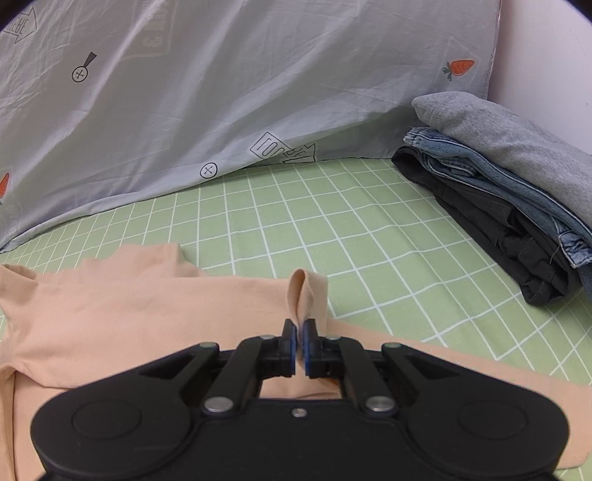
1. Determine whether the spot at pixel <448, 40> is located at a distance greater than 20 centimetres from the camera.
yes
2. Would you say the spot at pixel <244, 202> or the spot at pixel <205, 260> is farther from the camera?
the spot at pixel <244, 202>
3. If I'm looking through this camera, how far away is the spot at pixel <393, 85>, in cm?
roughly 34.9 centimetres
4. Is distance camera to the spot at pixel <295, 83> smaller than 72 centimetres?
yes
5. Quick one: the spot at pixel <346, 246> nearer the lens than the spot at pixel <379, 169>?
yes
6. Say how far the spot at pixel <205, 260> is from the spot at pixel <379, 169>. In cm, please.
roughly 30.9 centimetres
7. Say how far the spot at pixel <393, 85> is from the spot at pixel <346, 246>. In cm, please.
roughly 27.6 centimetres
